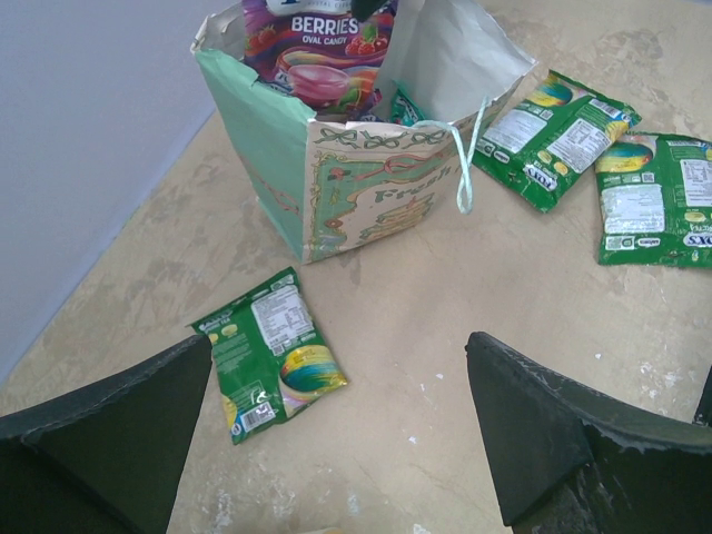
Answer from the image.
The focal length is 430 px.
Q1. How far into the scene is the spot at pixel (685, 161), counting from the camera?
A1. 47.6 cm.

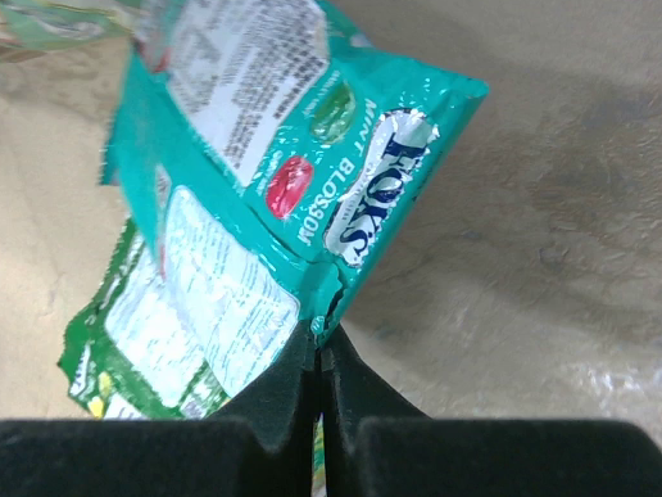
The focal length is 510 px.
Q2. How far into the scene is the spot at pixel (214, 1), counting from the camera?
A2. 15.3 cm.

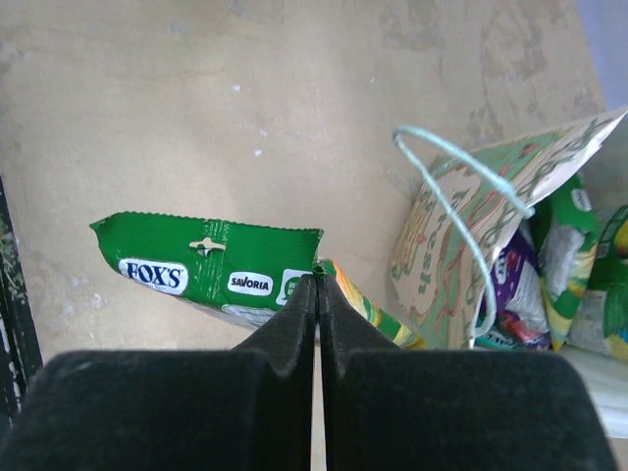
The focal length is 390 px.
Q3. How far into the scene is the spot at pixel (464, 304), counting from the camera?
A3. 21.3 cm.

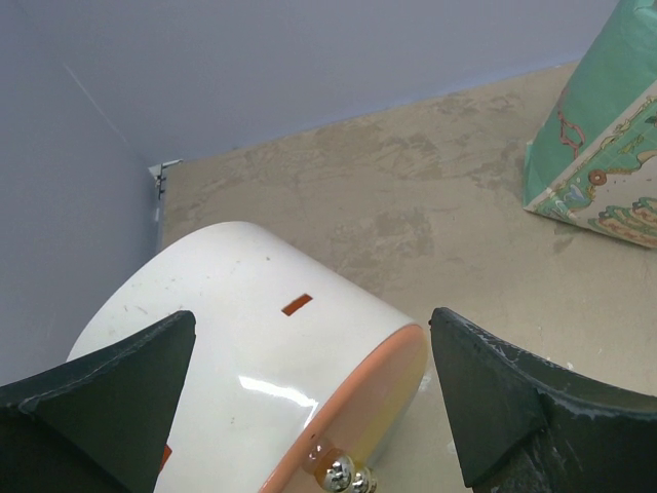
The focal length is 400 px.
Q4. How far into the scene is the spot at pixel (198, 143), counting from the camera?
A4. 69.9 cm.

